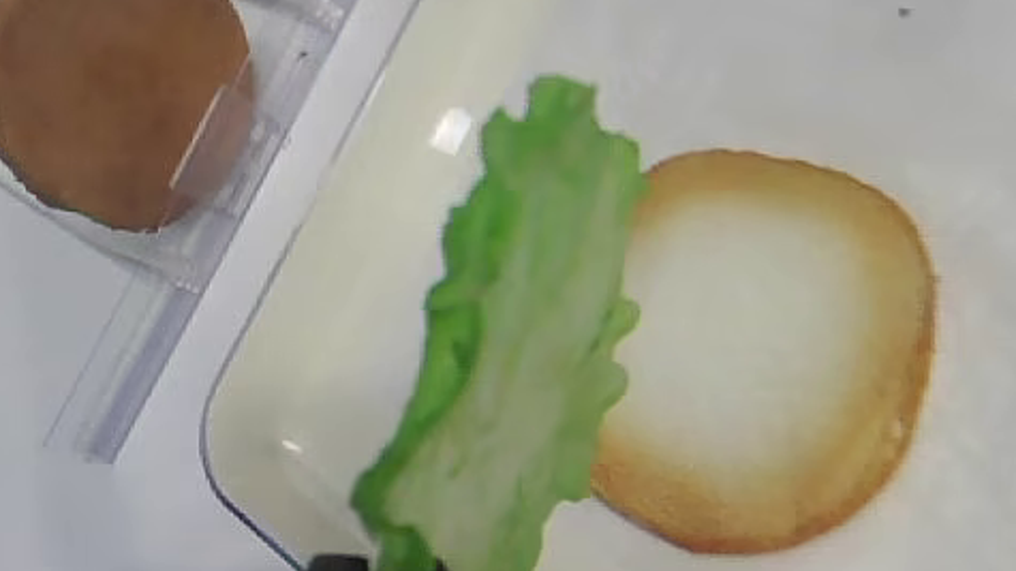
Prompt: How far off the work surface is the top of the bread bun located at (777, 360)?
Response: 20 mm

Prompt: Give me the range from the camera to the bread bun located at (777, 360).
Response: 239 mm

